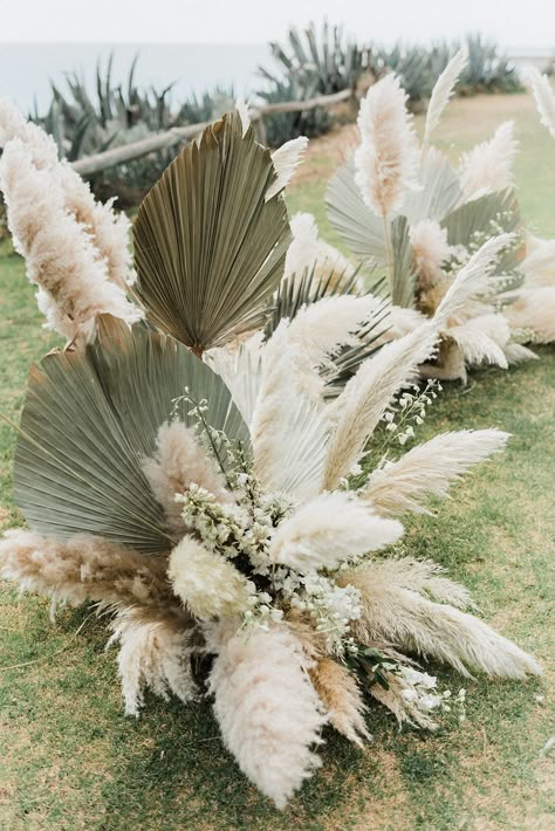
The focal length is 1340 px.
Let me know the length of the large green palm fan at pixel (x=211, y=239). Answer in m.
Answer:
0.55 metres
Let me know the length of the beige pampas plume at pixel (x=431, y=626). Answer in m.
Answer:
0.51 metres
Let me know the length of the tall pampas stalk at pixel (x=385, y=152). Answer in m.
Answer:
0.58 metres
Let me know the length of the flower arrangement at pixel (x=434, y=221). Answer in m.
Answer:
0.98 metres
Could a parallel gripper set to 0.3 metres close around the beige pampas plume at pixel (x=431, y=626)?
Answer:
Yes
